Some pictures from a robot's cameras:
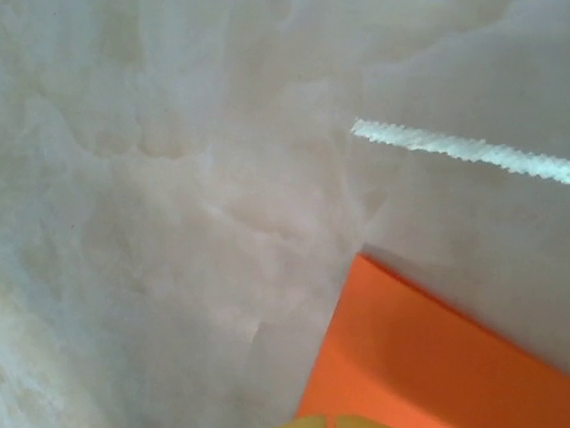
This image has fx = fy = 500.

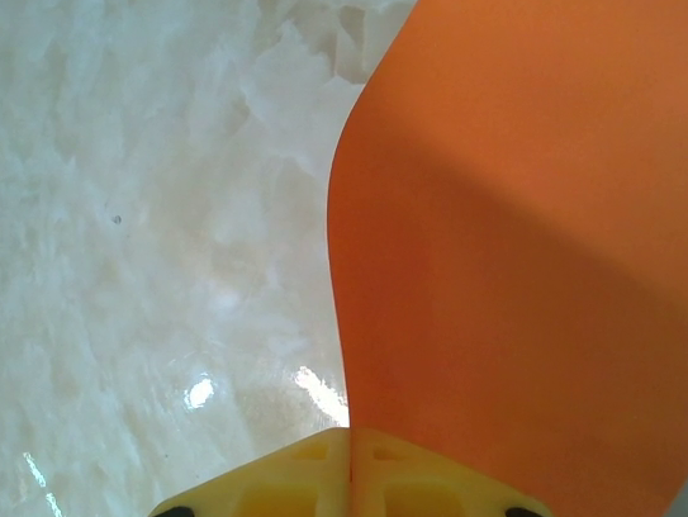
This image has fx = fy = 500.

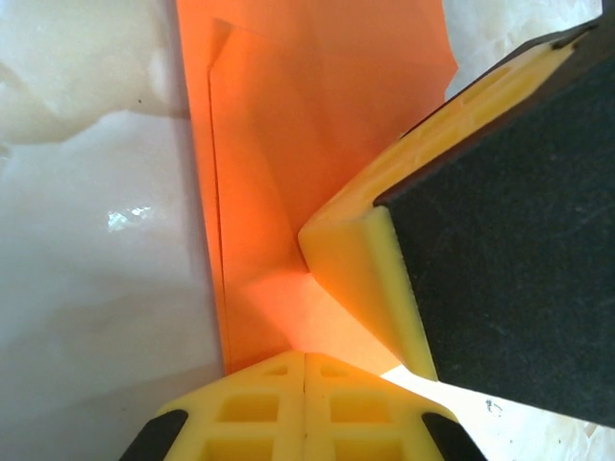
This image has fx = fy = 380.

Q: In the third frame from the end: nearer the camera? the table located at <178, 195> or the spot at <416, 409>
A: The spot at <416, 409> is in front.
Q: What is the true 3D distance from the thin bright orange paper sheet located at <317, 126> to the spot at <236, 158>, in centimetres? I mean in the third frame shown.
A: Best guess: 2.5 centimetres.
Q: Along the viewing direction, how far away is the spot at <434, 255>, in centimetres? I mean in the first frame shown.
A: Depth: 9.3 centimetres.
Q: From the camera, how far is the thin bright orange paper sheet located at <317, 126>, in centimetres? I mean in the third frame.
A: Its depth is about 9.7 centimetres.
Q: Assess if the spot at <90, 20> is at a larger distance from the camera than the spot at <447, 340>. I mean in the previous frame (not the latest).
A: yes
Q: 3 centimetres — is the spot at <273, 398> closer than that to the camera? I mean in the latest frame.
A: no
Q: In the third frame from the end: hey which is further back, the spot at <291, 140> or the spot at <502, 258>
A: It would be the spot at <291, 140>.
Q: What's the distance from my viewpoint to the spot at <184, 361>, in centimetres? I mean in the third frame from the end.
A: Close to 14.9 centimetres.
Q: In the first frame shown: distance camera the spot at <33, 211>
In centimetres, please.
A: Maybe 19.4 centimetres.
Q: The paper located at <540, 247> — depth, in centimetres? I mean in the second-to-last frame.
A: The depth is 11.3 centimetres.
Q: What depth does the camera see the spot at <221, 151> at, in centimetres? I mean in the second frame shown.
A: It's roughly 17.1 centimetres from the lens.
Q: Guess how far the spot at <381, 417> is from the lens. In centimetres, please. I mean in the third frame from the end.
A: Somewhere near 10.4 centimetres.
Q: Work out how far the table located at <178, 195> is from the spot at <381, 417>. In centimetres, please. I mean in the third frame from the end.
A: I'd say 7.8 centimetres.
